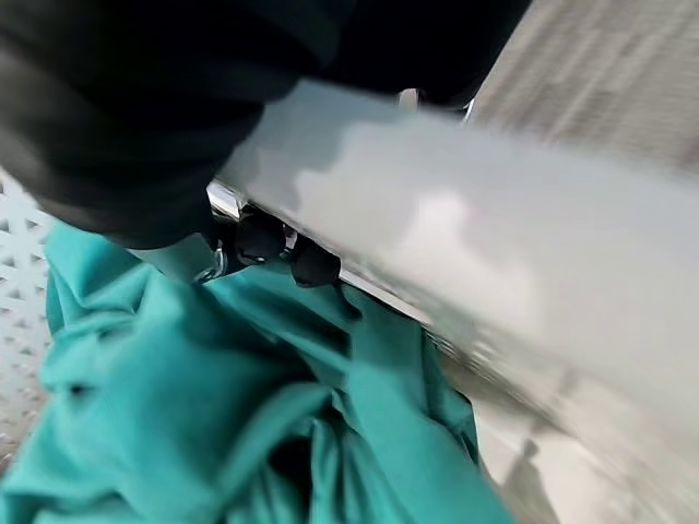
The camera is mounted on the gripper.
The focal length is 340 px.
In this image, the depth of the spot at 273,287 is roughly 11.5 cm.
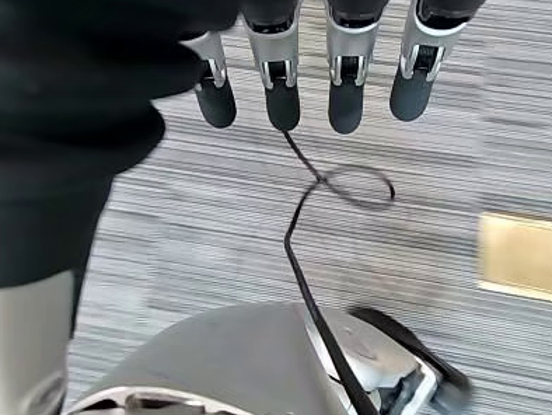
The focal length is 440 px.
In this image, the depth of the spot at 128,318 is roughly 60.9 cm.
